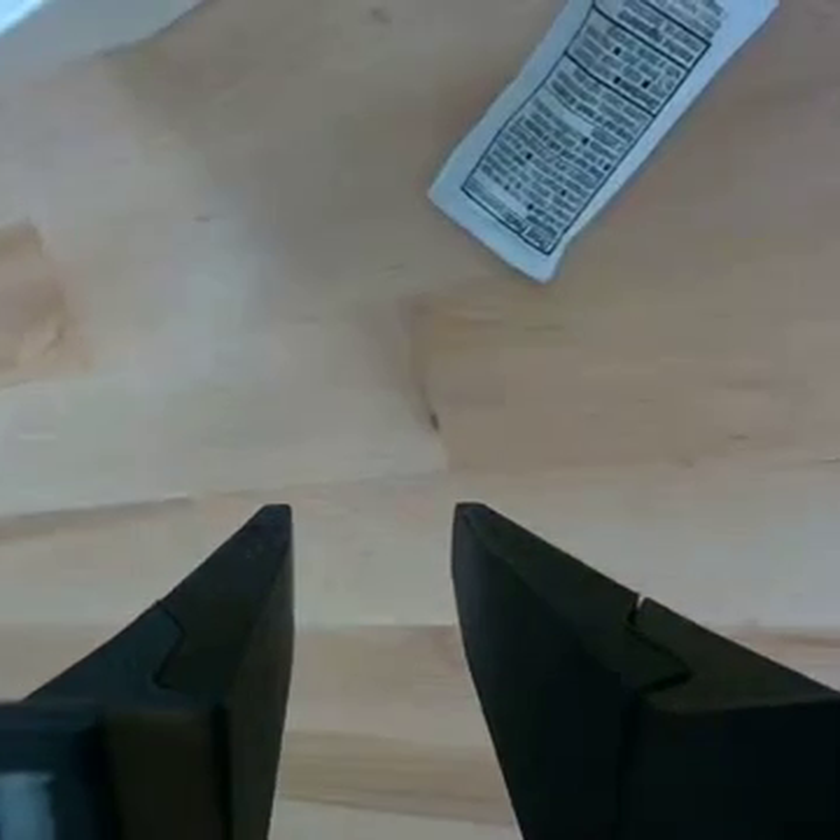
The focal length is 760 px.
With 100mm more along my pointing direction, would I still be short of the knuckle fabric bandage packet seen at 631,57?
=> No.
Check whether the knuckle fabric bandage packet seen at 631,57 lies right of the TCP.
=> Yes.
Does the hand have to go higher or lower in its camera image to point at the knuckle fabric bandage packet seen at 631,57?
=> Up.
